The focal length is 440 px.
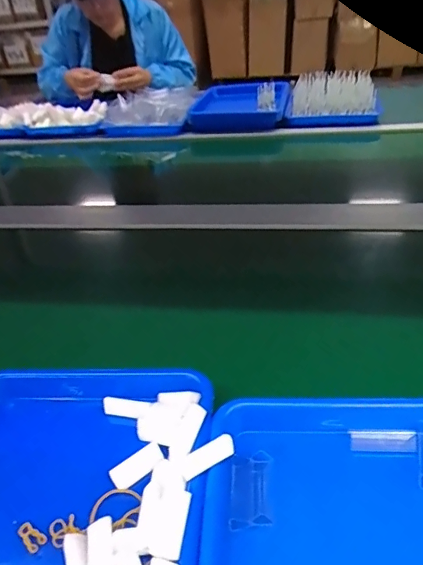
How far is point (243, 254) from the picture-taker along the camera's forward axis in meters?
1.769

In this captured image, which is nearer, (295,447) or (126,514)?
(126,514)

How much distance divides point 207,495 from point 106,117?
1.120m

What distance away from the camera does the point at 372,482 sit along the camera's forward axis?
0.367 metres

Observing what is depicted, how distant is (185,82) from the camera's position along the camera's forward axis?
5.240 ft

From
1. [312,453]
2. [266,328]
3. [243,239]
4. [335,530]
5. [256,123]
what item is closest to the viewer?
[335,530]

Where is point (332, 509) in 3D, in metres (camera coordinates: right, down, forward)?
(0.098, 0.182, 0.357)

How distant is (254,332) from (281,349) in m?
0.044

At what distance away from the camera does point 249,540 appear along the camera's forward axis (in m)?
0.331

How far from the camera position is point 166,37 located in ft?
4.941

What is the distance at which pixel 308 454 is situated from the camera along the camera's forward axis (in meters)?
0.388

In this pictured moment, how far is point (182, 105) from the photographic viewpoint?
1294 millimetres

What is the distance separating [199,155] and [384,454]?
1.030 metres

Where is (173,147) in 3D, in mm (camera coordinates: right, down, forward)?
(-115, -405, 1332)

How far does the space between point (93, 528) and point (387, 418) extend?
263 millimetres

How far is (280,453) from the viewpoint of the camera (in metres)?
0.389

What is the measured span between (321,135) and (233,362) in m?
0.852

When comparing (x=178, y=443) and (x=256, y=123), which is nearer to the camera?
(x=178, y=443)

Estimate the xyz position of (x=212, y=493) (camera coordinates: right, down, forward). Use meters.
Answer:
(0.001, 0.164, 0.345)

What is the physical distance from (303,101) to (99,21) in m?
0.694

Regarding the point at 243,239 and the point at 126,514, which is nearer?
the point at 126,514

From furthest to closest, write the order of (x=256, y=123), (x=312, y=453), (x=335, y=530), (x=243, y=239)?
(x=243, y=239)
(x=256, y=123)
(x=312, y=453)
(x=335, y=530)

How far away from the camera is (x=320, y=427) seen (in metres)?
0.399
